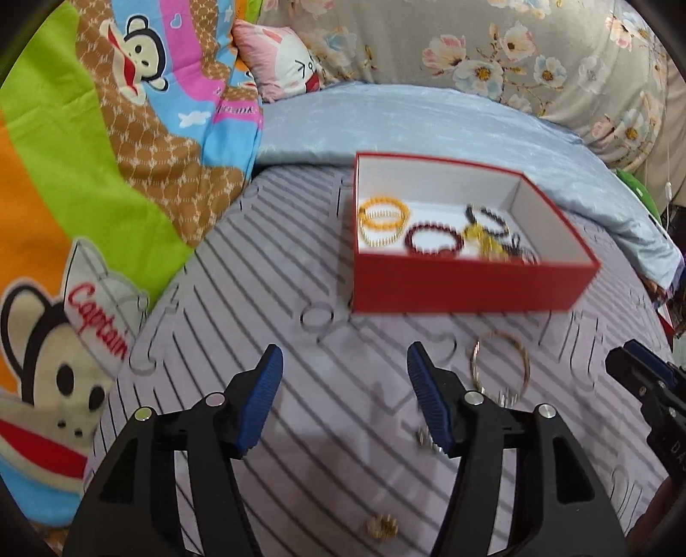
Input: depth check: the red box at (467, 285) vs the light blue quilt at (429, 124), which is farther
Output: the light blue quilt
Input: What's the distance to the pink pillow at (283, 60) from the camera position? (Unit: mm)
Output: 636 mm
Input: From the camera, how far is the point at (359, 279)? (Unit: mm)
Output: 176 mm
